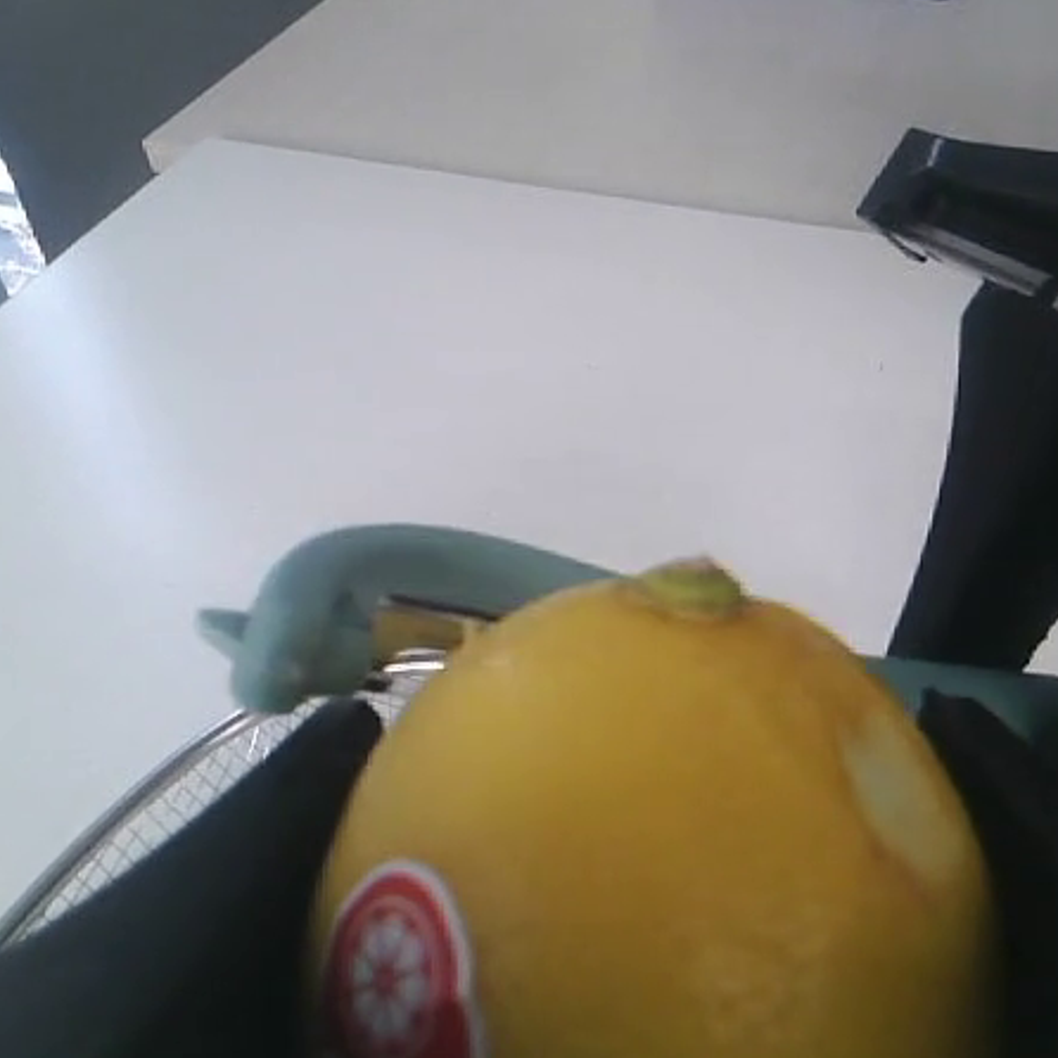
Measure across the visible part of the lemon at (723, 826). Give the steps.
Physical size: about 5.0 cm
Endpoints: (342, 826), (969, 826)
Size in the image = 969 - 342 = 627 px
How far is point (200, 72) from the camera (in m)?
1.02
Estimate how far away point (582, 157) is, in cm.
71.9
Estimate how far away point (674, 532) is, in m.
0.48
